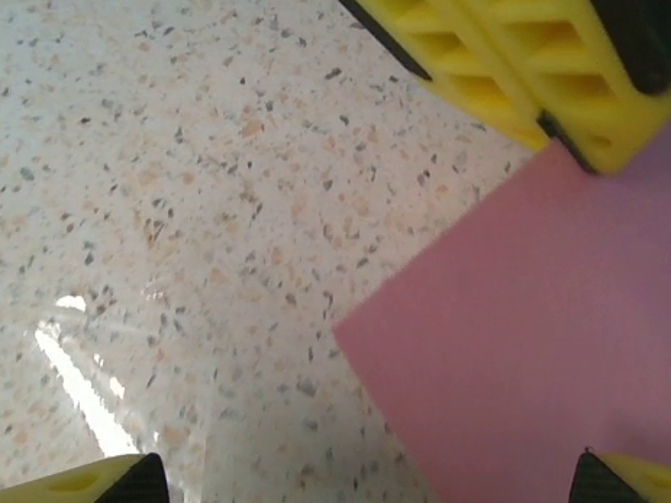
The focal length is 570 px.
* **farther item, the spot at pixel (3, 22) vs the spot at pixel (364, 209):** The spot at pixel (3, 22)
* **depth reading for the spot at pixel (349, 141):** 140 millimeters
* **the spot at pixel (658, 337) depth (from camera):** 119 millimeters
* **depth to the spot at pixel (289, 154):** 141 millimeters
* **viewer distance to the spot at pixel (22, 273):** 143 millimeters
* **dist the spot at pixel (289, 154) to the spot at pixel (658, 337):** 95 millimeters
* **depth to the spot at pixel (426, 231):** 132 millimeters
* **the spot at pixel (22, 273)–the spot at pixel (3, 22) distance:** 71 millimeters
